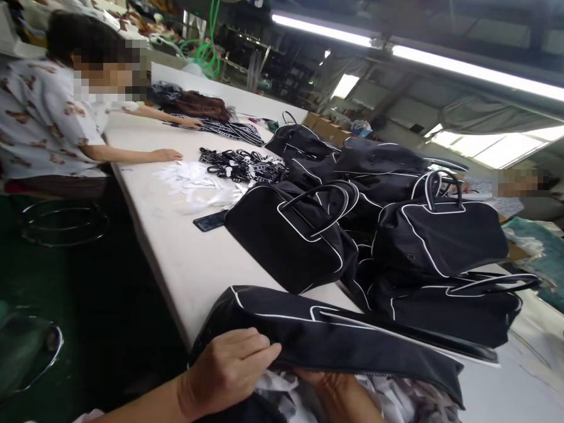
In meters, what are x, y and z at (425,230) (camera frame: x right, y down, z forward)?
(0.421, 0.074, 0.574)

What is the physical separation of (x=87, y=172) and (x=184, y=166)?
38.9 cm

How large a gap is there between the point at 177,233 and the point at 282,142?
3.828ft

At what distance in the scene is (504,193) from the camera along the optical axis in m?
1.521

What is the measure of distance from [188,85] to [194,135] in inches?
24.96

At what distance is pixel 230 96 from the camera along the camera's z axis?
70.71 inches

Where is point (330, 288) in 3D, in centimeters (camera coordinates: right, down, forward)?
(18.3, 37.9, 74.4)

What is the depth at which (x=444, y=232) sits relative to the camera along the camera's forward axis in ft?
2.111

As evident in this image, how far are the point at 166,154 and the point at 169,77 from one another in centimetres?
107.4

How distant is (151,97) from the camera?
4.435 feet

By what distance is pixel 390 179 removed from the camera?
724 millimetres

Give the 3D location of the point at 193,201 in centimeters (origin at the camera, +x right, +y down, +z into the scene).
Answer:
(-36.4, -5.4, 80.9)

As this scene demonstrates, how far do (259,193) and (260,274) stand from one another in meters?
0.358

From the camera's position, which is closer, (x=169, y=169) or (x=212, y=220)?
(x=212, y=220)

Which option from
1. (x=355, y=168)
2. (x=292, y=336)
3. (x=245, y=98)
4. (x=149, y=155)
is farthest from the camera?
(x=245, y=98)

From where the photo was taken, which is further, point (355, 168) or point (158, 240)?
point (355, 168)

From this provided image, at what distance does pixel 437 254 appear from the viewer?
56.1 centimetres

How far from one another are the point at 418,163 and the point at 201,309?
963mm

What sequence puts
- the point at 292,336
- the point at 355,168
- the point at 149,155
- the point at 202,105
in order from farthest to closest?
the point at 202,105, the point at 149,155, the point at 355,168, the point at 292,336

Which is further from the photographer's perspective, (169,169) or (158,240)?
(169,169)

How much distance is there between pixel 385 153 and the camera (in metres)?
0.719

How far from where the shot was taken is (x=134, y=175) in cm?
82.0

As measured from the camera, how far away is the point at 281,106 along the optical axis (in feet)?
6.769
